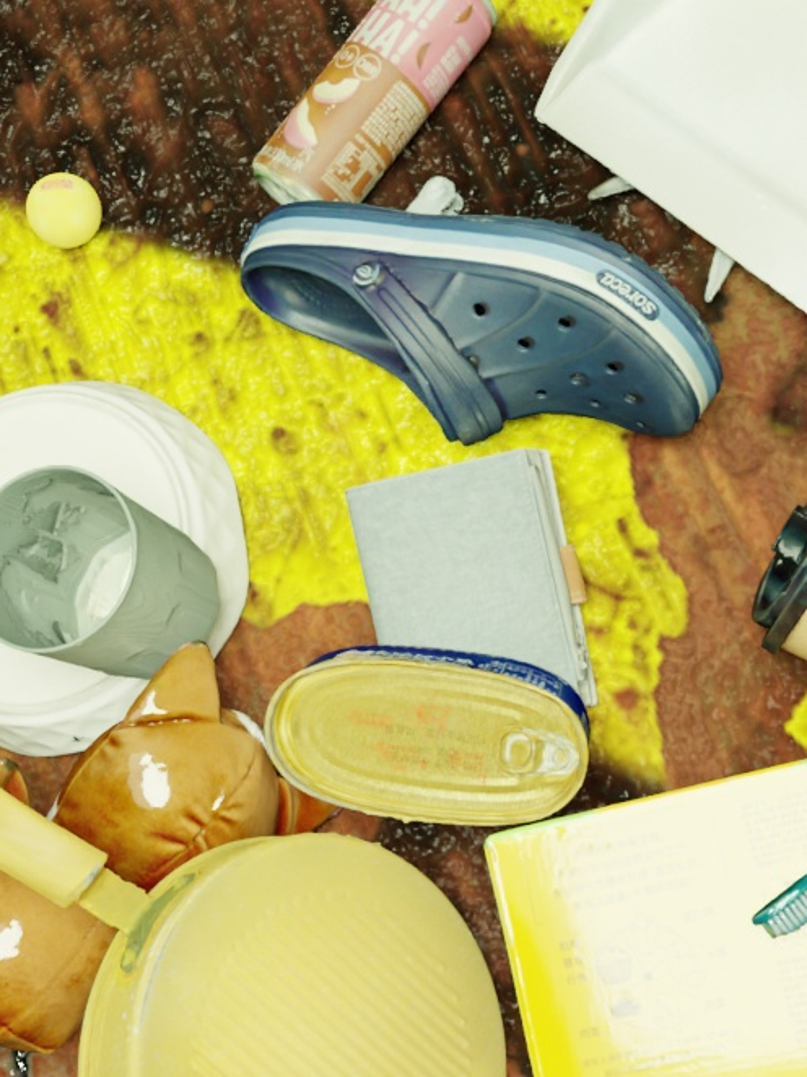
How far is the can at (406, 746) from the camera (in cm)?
69.4
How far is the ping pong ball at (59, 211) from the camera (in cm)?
82.8
